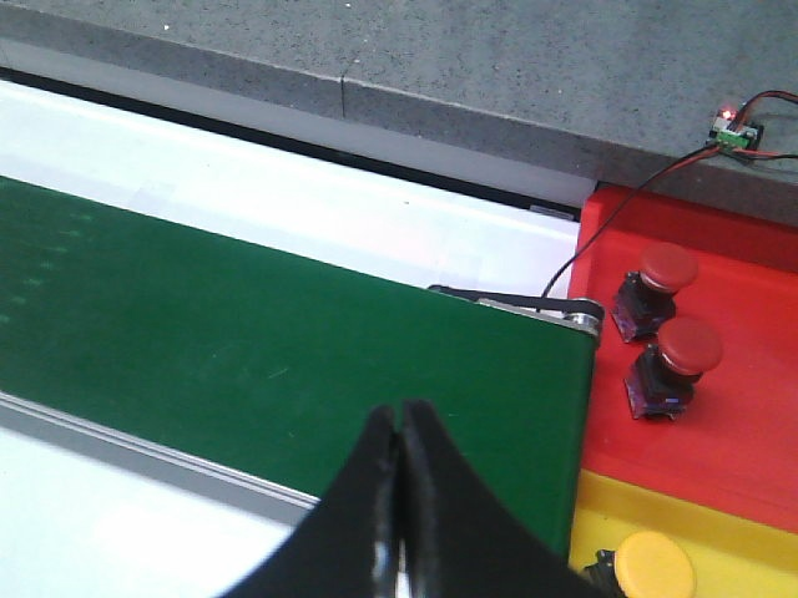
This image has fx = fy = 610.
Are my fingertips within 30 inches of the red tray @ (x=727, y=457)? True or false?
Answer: true
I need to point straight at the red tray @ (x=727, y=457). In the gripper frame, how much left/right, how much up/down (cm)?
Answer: The alignment correction needed for the red tray @ (x=727, y=457) in the gripper's own frame is 21 centimetres right and 18 centimetres down.
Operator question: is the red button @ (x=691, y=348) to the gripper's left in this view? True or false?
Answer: false
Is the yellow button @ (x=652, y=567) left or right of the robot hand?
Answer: Looks like right.
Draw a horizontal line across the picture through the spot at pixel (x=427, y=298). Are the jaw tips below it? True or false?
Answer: True.
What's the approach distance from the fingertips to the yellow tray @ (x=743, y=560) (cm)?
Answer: It's 19 centimetres.
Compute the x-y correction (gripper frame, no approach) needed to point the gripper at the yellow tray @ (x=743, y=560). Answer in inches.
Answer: It's 8 inches right and 8 inches down.
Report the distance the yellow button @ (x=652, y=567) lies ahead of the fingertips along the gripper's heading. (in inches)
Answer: Looks like 5 inches.
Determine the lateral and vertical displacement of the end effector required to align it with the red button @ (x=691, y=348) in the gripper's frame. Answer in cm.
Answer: It's 17 centimetres right and 9 centimetres down in the gripper's frame.
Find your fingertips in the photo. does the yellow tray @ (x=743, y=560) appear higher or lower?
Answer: In the photo, the yellow tray @ (x=743, y=560) appears lower than the fingertips.
